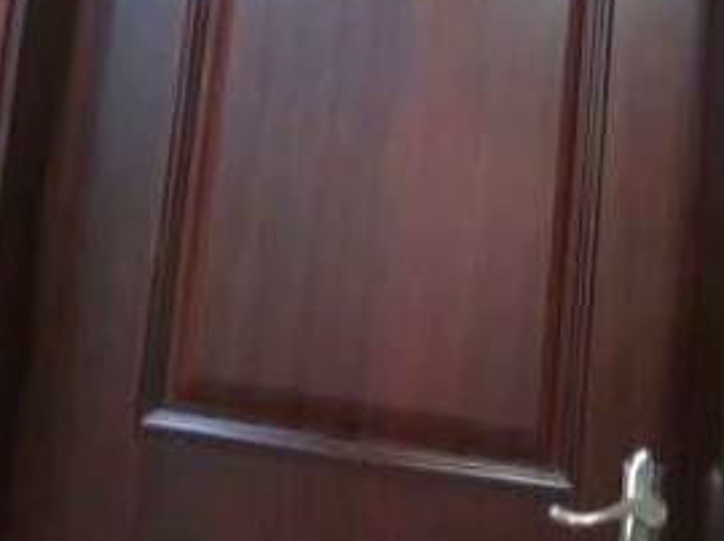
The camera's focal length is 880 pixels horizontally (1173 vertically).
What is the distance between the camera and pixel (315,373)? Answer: Roughly 894 mm from the viewpoint.
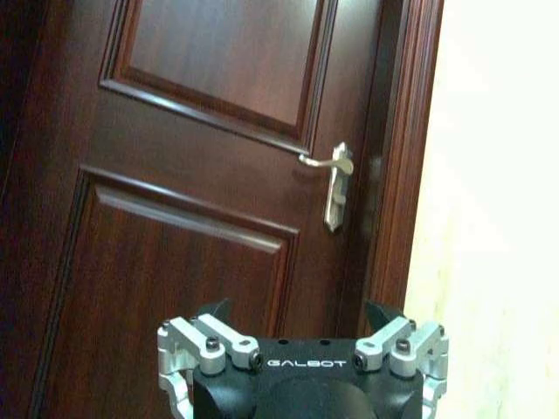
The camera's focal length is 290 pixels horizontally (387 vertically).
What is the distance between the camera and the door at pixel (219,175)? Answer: Roughly 597 mm from the viewpoint.
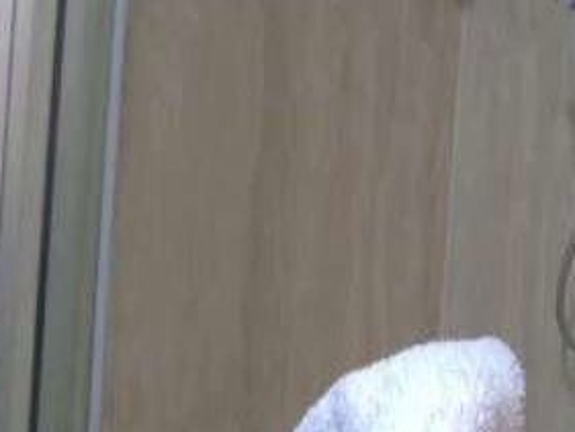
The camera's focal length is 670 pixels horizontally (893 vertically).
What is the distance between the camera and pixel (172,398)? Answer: Roughly 1121 mm from the viewpoint.
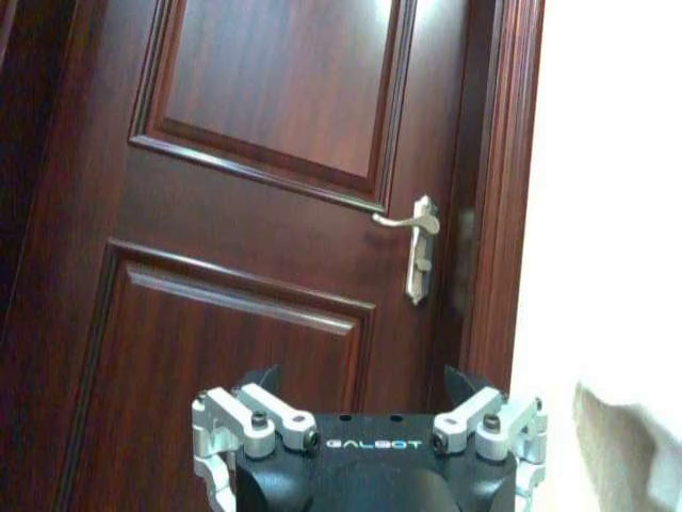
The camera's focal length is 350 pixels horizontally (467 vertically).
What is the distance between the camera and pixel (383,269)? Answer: Roughly 623 mm from the viewpoint.
